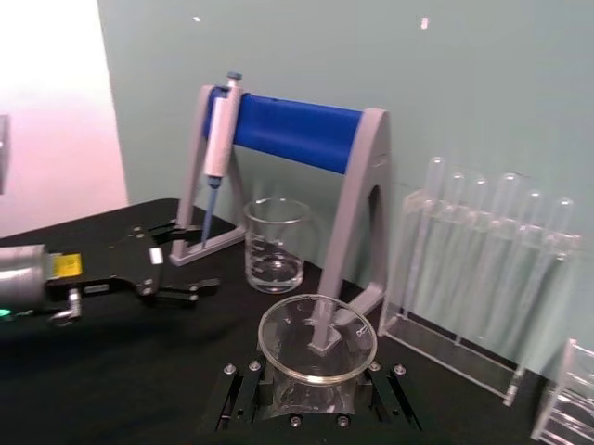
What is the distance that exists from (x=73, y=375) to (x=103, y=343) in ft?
0.15

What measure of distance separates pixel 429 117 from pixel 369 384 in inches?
14.04

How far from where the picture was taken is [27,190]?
861mm

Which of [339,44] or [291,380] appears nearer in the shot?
[291,380]

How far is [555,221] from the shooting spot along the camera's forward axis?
36.2 cm

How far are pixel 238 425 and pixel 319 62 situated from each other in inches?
18.75

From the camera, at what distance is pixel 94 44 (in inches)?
33.44

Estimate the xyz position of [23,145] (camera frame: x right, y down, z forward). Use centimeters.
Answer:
(-61.7, -17.7, 82.4)

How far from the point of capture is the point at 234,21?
22.70 inches

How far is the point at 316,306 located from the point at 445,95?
13.11 inches

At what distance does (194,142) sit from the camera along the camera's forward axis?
52.4 centimetres

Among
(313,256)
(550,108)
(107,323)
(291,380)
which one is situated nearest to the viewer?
(291,380)

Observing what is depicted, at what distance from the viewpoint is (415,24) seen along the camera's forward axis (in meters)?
0.40

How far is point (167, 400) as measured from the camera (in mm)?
355

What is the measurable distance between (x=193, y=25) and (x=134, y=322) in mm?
511

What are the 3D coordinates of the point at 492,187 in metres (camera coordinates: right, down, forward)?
(0.185, -0.033, 0.340)

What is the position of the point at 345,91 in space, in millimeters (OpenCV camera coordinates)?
(67, -173, 480)

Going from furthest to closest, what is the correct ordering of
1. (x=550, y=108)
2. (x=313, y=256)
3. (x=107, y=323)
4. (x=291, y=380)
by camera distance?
(x=313, y=256)
(x=107, y=323)
(x=550, y=108)
(x=291, y=380)

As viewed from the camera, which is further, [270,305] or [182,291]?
[270,305]

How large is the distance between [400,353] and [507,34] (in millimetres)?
354

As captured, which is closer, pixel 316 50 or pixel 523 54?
pixel 523 54

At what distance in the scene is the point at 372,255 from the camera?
49.3 cm

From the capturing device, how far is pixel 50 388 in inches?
14.23
